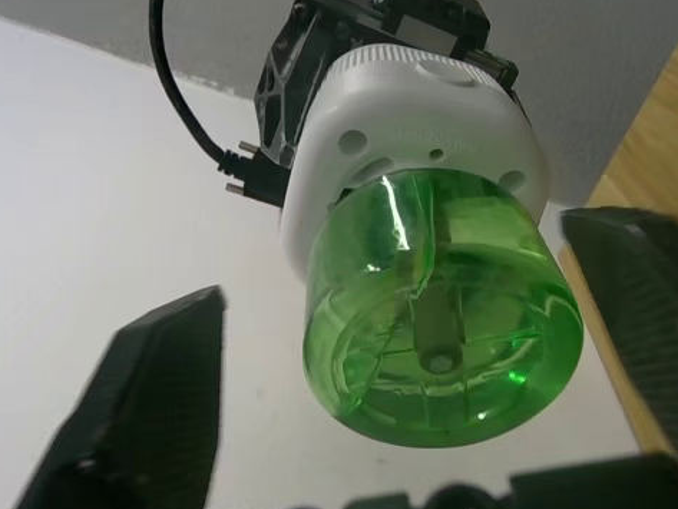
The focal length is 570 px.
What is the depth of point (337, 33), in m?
0.161
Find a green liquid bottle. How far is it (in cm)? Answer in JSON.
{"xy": [445, 330], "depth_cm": 10.5}
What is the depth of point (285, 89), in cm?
16.8
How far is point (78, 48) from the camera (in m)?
0.679
